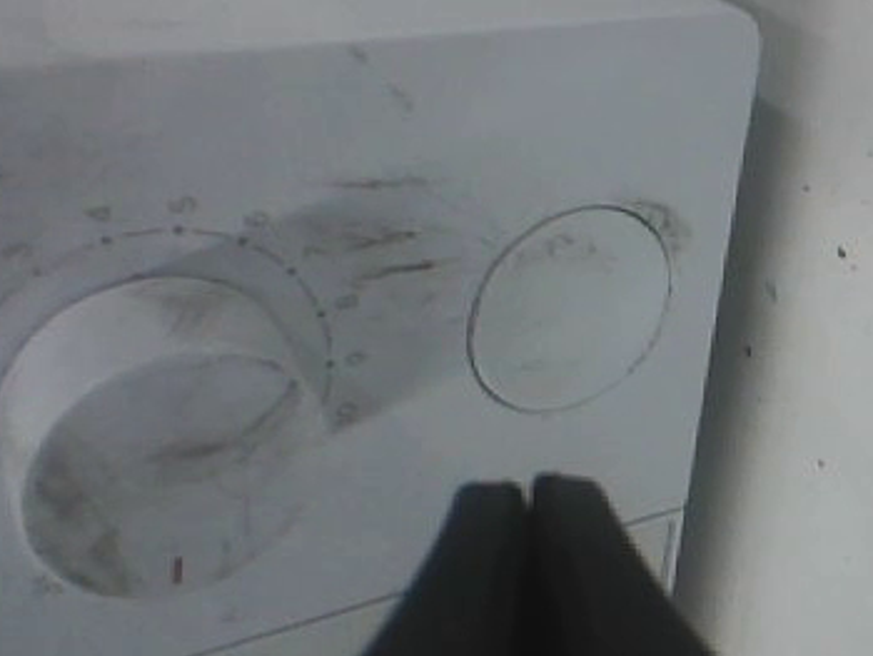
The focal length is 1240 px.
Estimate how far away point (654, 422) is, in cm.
21.1
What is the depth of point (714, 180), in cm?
19.3
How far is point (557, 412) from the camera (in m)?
0.199
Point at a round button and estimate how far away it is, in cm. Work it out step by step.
Position in the image: (572, 310)
Endpoints: (487, 392), (655, 225)
Span in pixels = √((655 - 487)² + (392 - 225)²) = 237 px
True span ≈ 3.6 cm
Distance = focal length · true span / span in pixels = 1240 · 3.6 / 237 = 18.8 cm
